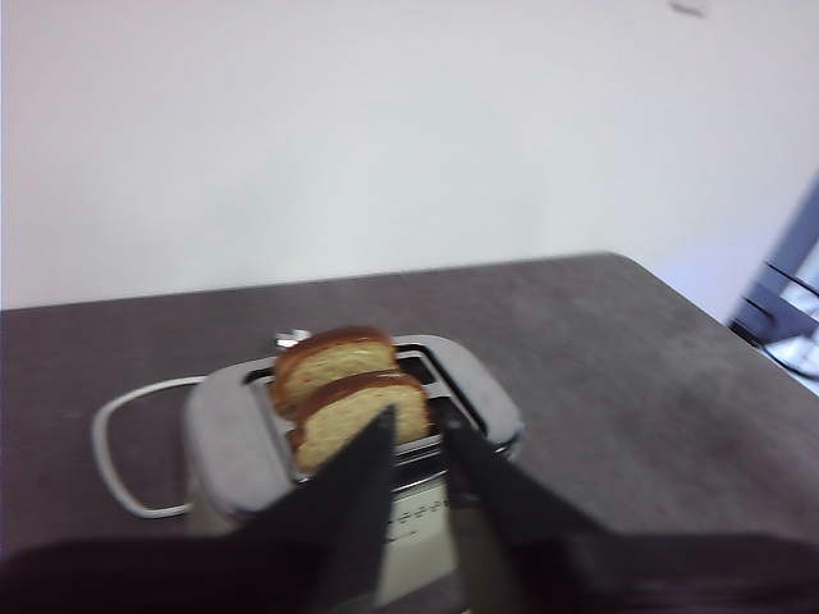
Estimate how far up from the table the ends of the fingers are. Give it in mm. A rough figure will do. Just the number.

406

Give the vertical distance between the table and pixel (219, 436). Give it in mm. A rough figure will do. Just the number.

182

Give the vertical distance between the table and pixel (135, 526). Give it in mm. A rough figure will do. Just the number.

0

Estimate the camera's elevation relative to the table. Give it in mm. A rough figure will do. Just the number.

501

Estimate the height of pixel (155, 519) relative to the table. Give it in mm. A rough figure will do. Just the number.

0

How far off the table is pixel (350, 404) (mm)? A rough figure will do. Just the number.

237

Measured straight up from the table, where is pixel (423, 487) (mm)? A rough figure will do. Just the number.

177

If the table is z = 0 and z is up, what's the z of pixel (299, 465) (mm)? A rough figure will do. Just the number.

187

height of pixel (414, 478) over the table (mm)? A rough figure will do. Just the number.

183

